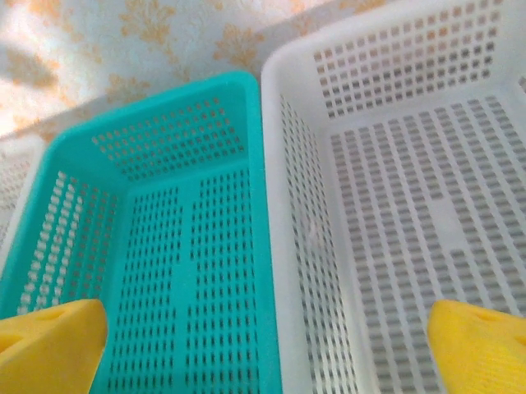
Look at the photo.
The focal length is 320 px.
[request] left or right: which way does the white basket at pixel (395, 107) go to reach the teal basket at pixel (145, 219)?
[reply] Left
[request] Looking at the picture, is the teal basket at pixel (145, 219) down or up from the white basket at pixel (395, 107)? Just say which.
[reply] Down
